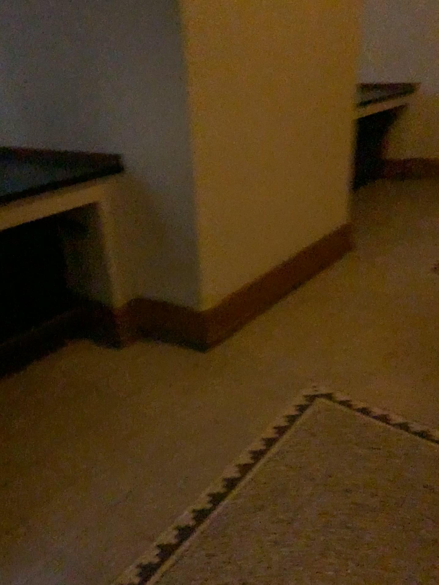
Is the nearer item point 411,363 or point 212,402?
point 212,402

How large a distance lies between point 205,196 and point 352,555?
1523 millimetres

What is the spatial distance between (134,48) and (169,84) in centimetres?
21

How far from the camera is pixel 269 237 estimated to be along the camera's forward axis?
2.80 metres

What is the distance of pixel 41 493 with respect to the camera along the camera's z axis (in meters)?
1.71

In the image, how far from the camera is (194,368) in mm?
2348

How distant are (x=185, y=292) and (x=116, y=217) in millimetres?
500

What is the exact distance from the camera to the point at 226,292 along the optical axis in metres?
2.58

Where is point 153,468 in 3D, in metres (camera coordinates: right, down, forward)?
(-0.24, 0.67, 1.79)

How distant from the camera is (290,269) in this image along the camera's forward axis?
303 cm

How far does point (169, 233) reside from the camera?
7.65ft

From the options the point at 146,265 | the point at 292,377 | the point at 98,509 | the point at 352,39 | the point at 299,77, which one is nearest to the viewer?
the point at 98,509

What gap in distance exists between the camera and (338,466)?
1749 millimetres

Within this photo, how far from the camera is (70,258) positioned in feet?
8.18

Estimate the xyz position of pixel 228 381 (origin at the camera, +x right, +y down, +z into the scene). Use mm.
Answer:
(46, 437, 2234)

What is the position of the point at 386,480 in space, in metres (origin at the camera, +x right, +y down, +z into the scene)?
(0.58, 0.67, 1.69)

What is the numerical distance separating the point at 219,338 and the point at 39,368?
2.98 feet

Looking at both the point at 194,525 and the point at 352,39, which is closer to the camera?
the point at 194,525

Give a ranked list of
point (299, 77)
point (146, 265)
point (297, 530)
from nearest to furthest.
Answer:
point (297, 530) < point (146, 265) < point (299, 77)

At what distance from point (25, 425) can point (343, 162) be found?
2.55 metres

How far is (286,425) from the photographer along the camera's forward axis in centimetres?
195

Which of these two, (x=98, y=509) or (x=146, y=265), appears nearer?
(x=98, y=509)

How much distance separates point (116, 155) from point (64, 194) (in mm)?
320
